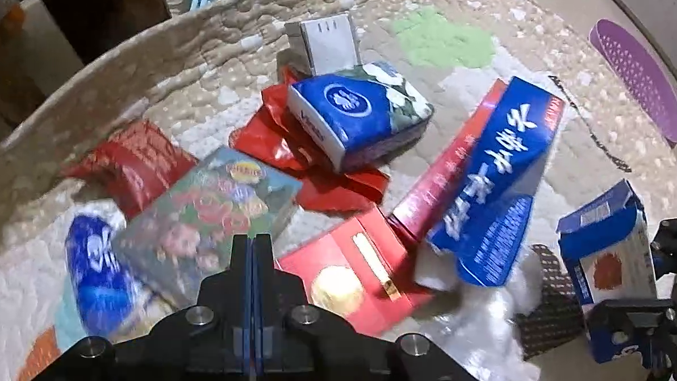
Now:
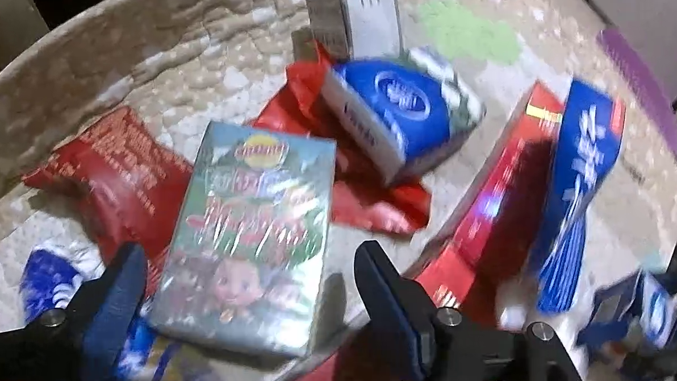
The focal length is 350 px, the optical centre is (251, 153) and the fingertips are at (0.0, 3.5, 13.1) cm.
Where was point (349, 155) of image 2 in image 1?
[310, 151]
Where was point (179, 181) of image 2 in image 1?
[185, 169]
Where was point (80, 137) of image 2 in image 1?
[111, 140]
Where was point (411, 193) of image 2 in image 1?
[368, 178]
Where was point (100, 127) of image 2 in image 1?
[127, 131]
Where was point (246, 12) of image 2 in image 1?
[236, 41]
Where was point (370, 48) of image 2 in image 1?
[329, 66]
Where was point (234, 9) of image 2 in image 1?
[225, 39]
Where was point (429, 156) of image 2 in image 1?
[373, 147]
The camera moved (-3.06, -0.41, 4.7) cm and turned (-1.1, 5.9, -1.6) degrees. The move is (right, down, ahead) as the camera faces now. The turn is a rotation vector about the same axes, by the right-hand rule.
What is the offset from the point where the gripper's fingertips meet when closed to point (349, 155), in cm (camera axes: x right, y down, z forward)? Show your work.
Match in image 1: (310, 151)
Lens distortion: small
Without the rotation = (310, 151) rotated by (1.1, -5.9, 1.6) degrees = (274, 145)
Shift in x = 274 - 349 = -75 px
Pixels from centre = 274 - 251 = 23 px
Depth = (focal length * move right - pixels from centre * move ahead) / shift = (350 * (-3.06) - 23 * 4.7) / (-75) = (-1071 - 108.1) / (-75) = -1179.1 / (-75) = 15.7 cm
Right of the camera = (x - centre x) * depth / focal length = (349 - 251) * 15.7 / 350 = 4.4 cm
Down from the camera = (y - centre y) * depth / focal length = (155 - 153) * 15.7 / 350 = 0.1 cm
Offset = (right, down, depth) - fingertips = (4.4, 0.1, 15.7) - (0.0, 3.5, 13.1) = (4.4, -3.4, 2.6) cm
Between the fingers? no
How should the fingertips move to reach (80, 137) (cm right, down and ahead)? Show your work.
Match in image 1: (111, 140)
Lens distortion: too large to triangulate
Depth by eye ≈ 14.3 cm
Right of the camera ≈ -7.7 cm
Down from the camera ≈ -0.7 cm
Offset = (right, down, depth) - fingertips = (-7.7, -0.7, 14.3) - (0.0, 3.5, 13.1) = (-7.7, -4.2, 1.2) cm
Between the fingers? no
